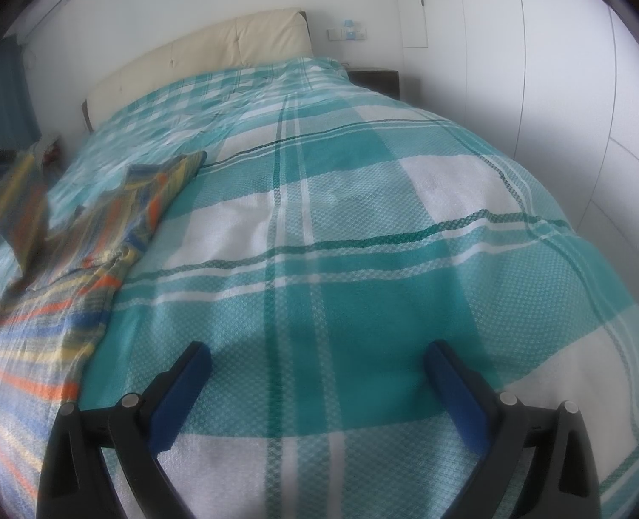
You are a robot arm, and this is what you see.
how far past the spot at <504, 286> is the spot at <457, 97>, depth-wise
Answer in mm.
904 millimetres
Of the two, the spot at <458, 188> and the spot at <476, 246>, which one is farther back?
the spot at <458, 188>
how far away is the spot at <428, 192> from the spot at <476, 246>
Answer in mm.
55 millimetres
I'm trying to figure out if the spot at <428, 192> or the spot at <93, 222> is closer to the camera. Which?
the spot at <428, 192>
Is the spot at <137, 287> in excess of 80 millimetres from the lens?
yes
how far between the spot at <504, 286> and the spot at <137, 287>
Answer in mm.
218 millimetres
